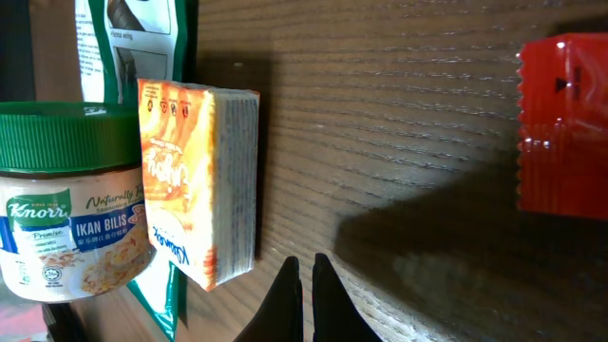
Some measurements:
The gripper's remaining advance to be level with the Knorr jar is 3.1 cm.
The lateral shift required before the jaws line up with the red packet seen at <562, 189> is 5.1 cm to the right.
To center on the Knorr jar, the arm must translate left.
The depth of the red packet seen at <562, 189> is 5.9 cm.
